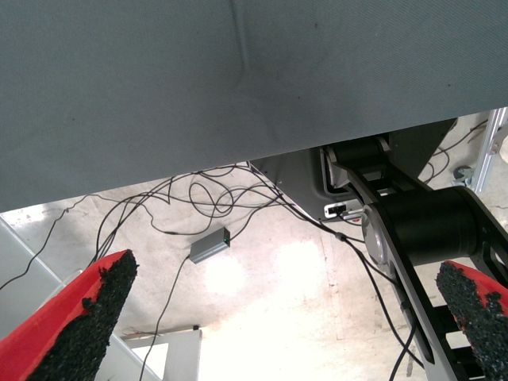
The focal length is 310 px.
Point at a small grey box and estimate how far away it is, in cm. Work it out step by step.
Location: (216, 242)
Edges: (188, 255), (230, 235)
Span in pixels = √((230 − 188)² + (255 − 235)²) = 47 px
True span ≈ 20.4 cm
Distance from the camera = focal length × true span ÷ span in pixels = 310 × 20.4 ÷ 47 = 134.6 cm
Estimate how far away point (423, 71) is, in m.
0.204
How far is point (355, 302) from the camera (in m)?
1.640
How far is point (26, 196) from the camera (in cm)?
24.2
